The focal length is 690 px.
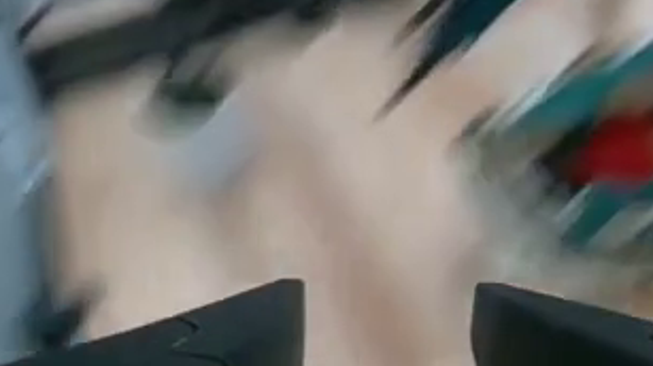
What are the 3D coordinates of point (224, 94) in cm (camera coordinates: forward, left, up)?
(53.3, 7.9, 6.8)

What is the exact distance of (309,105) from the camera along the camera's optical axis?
61.3 cm

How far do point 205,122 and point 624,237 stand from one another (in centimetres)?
30.9

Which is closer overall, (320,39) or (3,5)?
(3,5)

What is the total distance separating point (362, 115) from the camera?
0.595 metres

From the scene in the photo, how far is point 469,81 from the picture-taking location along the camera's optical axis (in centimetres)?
60.3

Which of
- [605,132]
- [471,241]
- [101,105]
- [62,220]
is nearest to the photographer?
[605,132]

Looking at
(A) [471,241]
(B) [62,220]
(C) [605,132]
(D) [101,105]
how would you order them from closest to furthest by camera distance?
(C) [605,132] < (A) [471,241] < (B) [62,220] < (D) [101,105]

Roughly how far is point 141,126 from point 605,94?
0.401m

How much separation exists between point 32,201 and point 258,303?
1.828ft

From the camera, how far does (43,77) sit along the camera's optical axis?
0.666 m

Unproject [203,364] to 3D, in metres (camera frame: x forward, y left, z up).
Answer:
(0.060, 0.011, -0.016)

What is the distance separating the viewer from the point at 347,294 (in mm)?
490

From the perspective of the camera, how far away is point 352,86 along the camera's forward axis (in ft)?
2.037

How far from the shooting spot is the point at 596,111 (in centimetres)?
39.1

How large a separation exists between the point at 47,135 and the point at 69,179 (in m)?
0.060

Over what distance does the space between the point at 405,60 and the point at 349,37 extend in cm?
6.4

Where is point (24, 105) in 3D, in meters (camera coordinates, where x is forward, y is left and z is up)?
(0.604, 0.265, 0.068)

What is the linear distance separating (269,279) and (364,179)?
11.3 cm

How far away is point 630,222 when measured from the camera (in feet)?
1.216

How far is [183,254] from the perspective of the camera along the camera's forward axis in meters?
0.532

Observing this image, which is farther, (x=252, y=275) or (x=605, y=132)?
(x=252, y=275)
